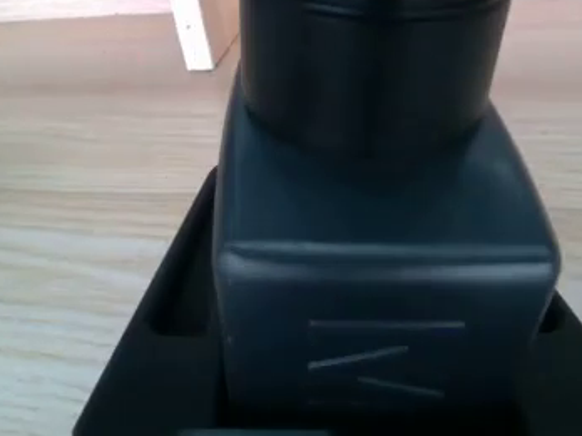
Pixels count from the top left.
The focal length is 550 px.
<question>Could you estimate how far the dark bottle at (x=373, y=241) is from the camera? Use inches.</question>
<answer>2.2 inches</answer>
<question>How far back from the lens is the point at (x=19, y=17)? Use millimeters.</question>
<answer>440 millimeters</answer>
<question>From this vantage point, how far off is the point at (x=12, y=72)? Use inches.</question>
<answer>14.1 inches</answer>
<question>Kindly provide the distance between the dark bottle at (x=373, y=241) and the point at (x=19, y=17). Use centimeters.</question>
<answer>47.8 centimeters</answer>
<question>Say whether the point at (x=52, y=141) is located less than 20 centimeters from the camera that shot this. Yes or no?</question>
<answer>no</answer>
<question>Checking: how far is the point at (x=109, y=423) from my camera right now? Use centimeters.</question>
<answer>6.8 centimeters</answer>
